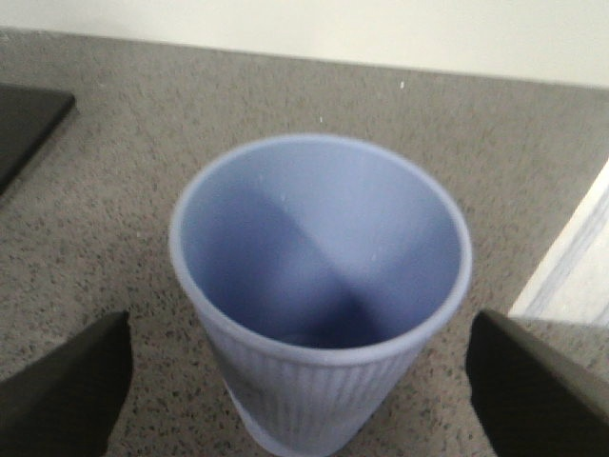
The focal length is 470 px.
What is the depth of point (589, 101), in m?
0.396
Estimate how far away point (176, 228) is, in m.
0.130
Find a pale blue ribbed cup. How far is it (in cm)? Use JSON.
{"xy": [320, 249], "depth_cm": 18.3}
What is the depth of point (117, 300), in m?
0.237
